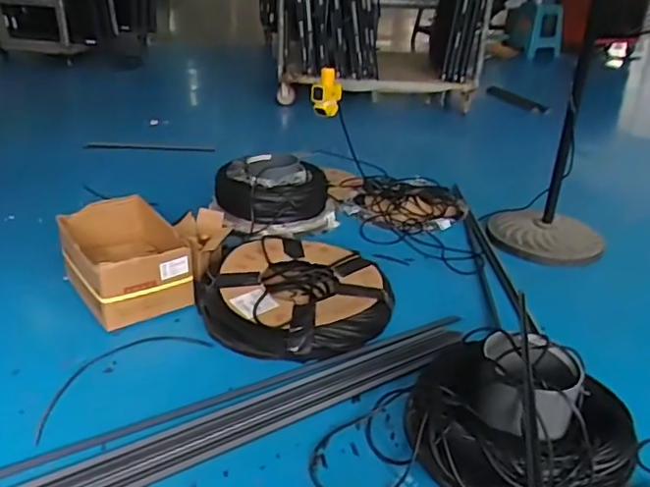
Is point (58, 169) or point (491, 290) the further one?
point (58, 169)

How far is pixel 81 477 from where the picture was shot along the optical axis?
114.2 cm

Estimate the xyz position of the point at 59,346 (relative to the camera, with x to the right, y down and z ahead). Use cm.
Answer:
(-67.6, 26.1, 149.6)

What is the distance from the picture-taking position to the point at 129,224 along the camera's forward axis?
175.4 centimetres

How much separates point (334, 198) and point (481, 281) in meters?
0.703

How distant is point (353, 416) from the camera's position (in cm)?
132.4

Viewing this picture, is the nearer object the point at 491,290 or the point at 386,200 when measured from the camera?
the point at 491,290

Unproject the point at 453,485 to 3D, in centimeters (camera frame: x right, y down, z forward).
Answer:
(24.8, 46.8, 113.5)

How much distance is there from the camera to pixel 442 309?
1.691 metres

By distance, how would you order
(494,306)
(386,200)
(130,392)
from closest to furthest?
(130,392) → (494,306) → (386,200)

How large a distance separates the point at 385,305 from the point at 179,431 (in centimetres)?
63.4

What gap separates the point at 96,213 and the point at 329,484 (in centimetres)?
104.3

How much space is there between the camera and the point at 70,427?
1257 mm

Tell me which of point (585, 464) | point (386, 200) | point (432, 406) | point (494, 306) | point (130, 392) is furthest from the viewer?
point (386, 200)

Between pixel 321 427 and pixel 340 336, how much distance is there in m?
0.266

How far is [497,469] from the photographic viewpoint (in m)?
1.110

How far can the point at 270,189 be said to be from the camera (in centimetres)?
199.5

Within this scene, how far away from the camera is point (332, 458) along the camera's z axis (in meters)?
1.220

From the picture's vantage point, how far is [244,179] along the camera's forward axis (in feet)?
6.653

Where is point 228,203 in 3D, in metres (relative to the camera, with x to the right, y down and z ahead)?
(-0.338, -0.139, 2.052)

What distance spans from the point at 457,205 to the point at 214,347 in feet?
3.710

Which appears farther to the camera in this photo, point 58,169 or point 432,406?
point 58,169

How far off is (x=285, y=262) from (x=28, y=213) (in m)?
1.041
